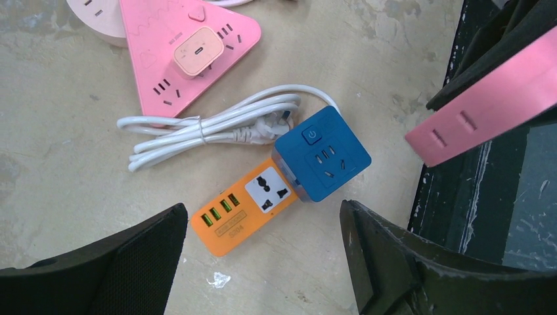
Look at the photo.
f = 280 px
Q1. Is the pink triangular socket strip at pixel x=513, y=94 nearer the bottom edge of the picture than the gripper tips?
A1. No

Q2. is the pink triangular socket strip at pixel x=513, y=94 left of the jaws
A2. No

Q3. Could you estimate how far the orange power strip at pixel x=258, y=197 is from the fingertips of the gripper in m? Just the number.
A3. 0.125

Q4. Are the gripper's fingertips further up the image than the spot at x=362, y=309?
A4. Yes

